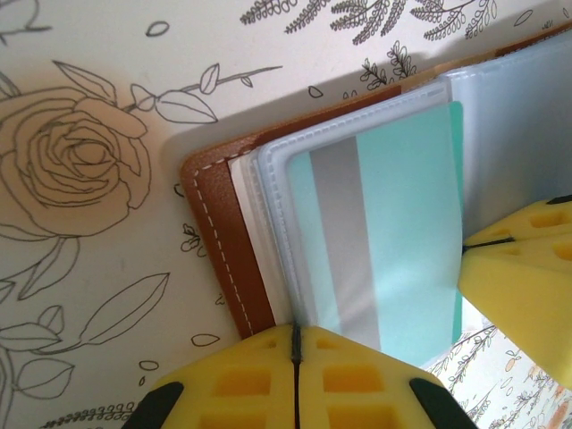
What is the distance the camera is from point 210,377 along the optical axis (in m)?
0.066

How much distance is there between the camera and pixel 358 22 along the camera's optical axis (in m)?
0.083

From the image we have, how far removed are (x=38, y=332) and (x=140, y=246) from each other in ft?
0.077

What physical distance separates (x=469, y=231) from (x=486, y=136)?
1.25 inches

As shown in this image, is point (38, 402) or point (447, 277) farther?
point (447, 277)

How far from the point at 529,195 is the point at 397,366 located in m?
0.102

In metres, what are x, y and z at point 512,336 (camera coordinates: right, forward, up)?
(0.065, 0.100, -0.035)

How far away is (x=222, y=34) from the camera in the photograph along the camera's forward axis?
0.068 meters

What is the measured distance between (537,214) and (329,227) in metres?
0.079

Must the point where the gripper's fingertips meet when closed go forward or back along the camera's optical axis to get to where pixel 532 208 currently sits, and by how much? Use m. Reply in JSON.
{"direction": "forward", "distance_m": 0.025}

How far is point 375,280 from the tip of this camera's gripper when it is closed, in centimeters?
2.7

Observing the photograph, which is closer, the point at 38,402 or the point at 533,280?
the point at 38,402

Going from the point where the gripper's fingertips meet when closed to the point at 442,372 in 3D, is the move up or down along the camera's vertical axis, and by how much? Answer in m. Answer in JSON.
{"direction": "down", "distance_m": 0.034}

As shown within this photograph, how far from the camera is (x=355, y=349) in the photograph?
75 millimetres

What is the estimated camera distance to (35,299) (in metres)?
0.063

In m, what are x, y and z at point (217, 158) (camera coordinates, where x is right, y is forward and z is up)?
(-0.014, 0.070, 0.011)

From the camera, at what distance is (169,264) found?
74 millimetres

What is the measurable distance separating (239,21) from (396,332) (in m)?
0.094

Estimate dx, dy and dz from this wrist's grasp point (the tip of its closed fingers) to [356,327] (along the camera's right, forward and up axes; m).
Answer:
(0.017, 0.003, 0.003)

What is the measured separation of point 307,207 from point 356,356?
0.109ft

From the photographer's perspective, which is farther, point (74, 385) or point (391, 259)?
point (391, 259)

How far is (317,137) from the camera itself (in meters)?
0.075

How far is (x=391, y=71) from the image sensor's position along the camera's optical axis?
0.092 metres

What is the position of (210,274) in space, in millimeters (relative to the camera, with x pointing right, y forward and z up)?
(-18, 80, -14)

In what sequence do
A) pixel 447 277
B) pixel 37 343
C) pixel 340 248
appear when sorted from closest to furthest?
pixel 37 343 < pixel 340 248 < pixel 447 277

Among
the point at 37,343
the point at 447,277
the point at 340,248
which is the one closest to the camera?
the point at 37,343

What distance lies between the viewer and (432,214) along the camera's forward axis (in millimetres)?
99
